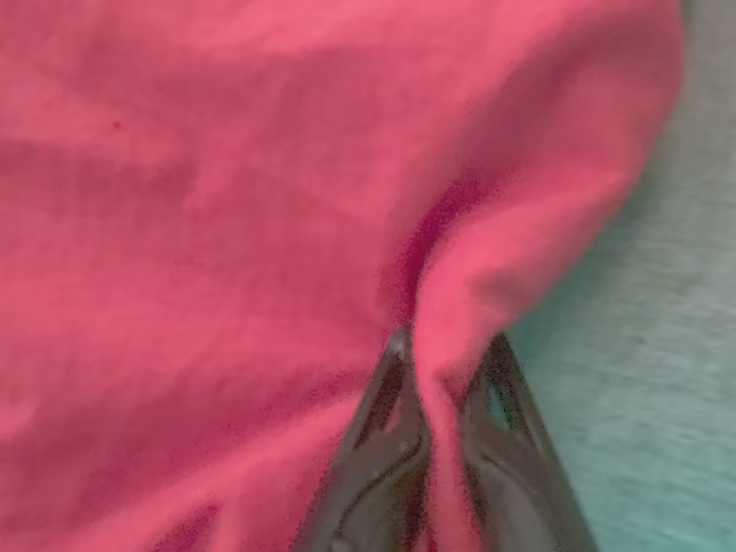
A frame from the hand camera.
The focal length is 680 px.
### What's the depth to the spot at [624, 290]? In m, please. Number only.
0.099

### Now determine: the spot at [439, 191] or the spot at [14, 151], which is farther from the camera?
spot at [14, 151]

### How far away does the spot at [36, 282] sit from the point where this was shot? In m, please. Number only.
0.113

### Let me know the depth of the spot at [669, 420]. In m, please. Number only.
0.089

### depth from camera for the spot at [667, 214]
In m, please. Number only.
0.102

